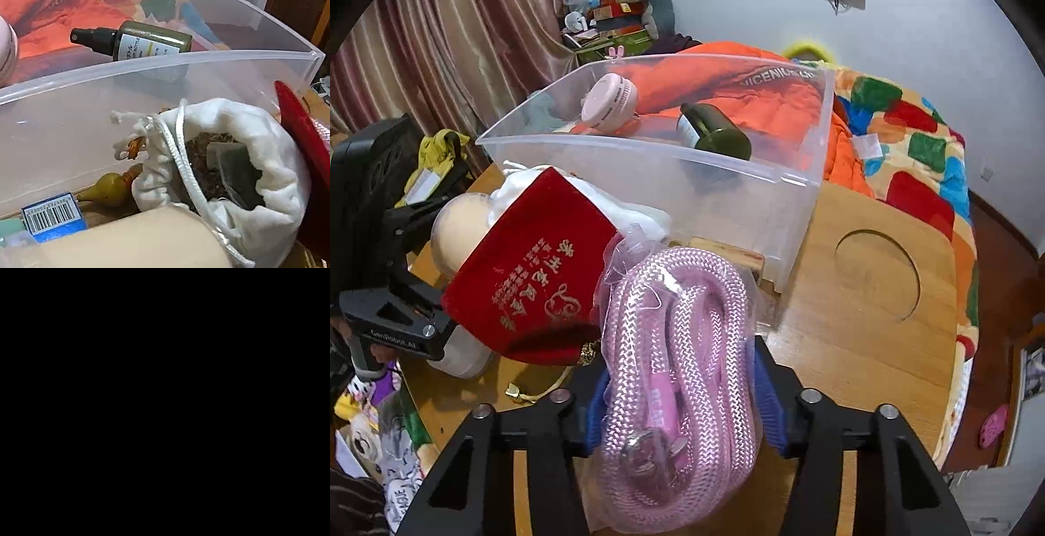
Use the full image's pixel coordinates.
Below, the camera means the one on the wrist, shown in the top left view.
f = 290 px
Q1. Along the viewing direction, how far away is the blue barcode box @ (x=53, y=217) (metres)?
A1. 0.120

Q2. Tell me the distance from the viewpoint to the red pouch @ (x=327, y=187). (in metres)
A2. 0.094

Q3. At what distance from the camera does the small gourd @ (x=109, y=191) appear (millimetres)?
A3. 132

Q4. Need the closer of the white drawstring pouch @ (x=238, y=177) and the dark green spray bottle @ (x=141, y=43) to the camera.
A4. white drawstring pouch

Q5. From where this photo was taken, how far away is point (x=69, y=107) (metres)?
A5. 0.095

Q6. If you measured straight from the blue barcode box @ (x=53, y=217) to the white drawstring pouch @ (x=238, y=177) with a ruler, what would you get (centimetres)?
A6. 8.4

